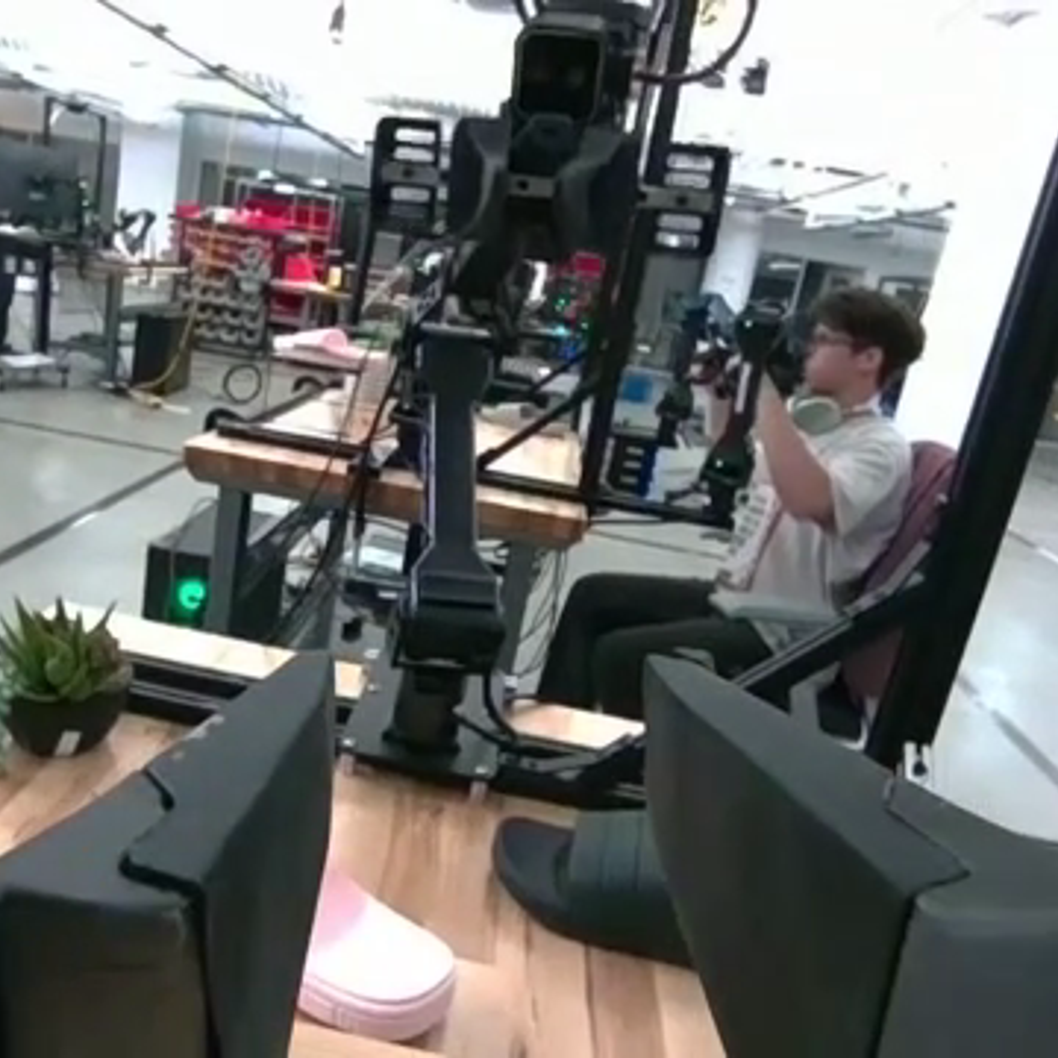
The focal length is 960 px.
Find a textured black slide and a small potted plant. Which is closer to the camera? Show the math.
Textured black slide: pixel (583, 880), depth ≈ 62.8 cm
Small potted plant: pixel (54, 689), depth ≈ 70.2 cm
Depths: 62.8 < 70.2
Closer: textured black slide
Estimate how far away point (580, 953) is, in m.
0.61
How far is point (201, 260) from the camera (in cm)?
540.6
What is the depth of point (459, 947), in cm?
59.9
